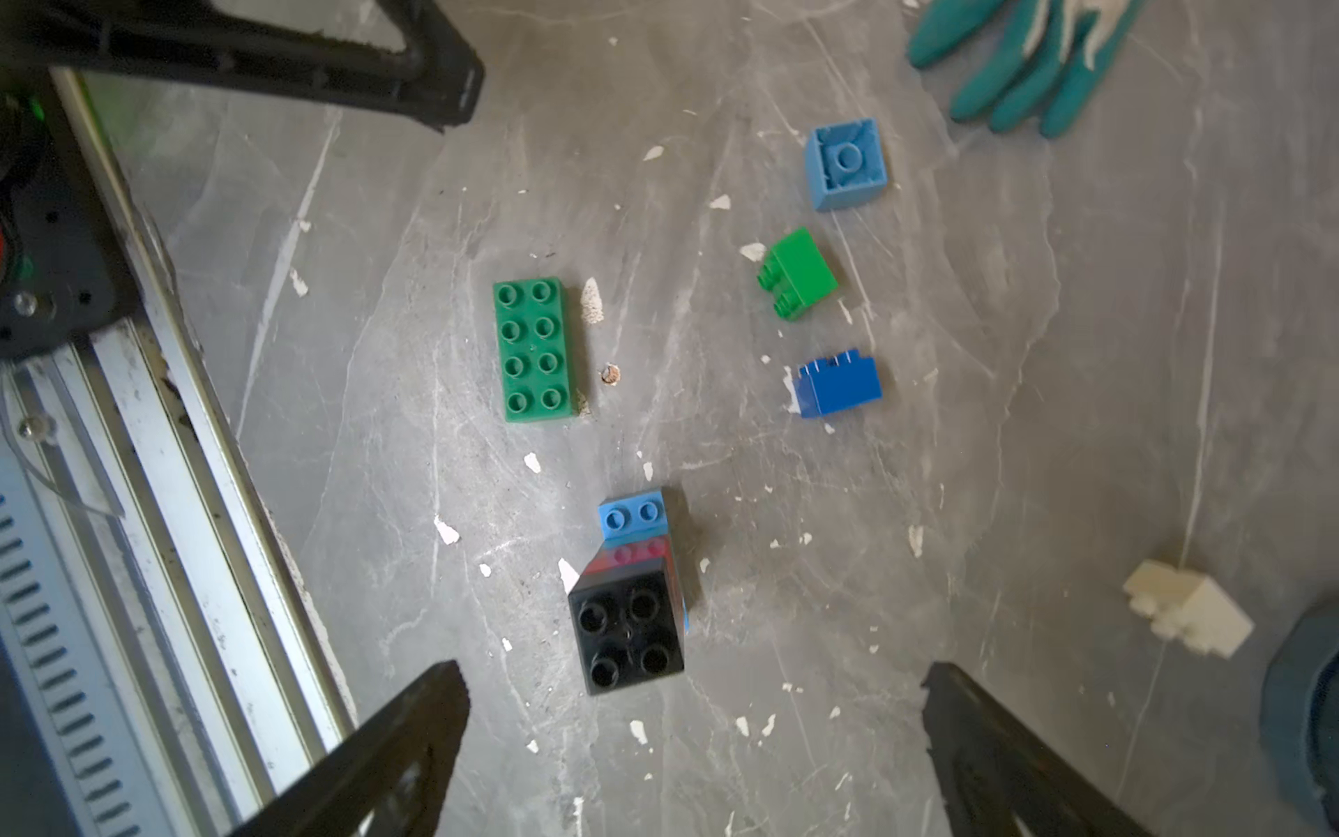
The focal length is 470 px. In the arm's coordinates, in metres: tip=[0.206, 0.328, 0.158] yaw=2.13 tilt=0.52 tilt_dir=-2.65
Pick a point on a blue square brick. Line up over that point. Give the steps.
Blue square brick: at (634, 518)
Going straight down, the gripper lands at: (680, 601)
Gap right in the picture ≈ -0.019 m
Gap up in the picture ≈ 0.014 m
Picture right, in the arm's axes = (cos(yaw), sin(yaw)) = (cos(2.13), sin(2.13)) = (-0.531, 0.848)
Picture up, in the arm's axes = (-sin(yaw), cos(yaw)) = (-0.848, -0.531)
Move = gap right × picture right + gap up × picture up = -0.019 × (-0.531, 0.848) + 0.014 × (-0.848, -0.531) = (-0.002, -0.024) m
New position = tip + move = (0.206, 0.328) + (-0.002, -0.024) = (0.204, 0.304) m
Length of the move = √((-0.002)² + (-0.024)²) = 0.024 m
Lined up already (within 0.02 m)? 0.024 ≥ 0.02, so no
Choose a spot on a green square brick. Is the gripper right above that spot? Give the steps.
Green square brick: at (527, 303)
Going straight down, the gripper lands at: (680, 601)
Gap right in the picture ≈ -0.071 m
Gap up in the picture ≈ 0.111 m
Picture right, in the arm's axes = (cos(yaw), sin(yaw)) = (cos(2.13), sin(2.13)) = (-0.531, 0.848)
Picture up, in the arm's axes = (-sin(yaw), cos(yaw)) = (-0.848, -0.531)
Move = gap right × picture right + gap up × picture up = -0.071 × (-0.531, 0.848) + 0.111 × (-0.848, -0.531) = (-0.056, -0.119) m
New position = tip + move = (0.206, 0.328) + (-0.056, -0.119) = (0.150, 0.209) m
Length of the move = √((-0.056)² + (-0.119)²) = 0.132 m
Lined up (within 0.02 m)? 0.132 ≥ 0.02, so no
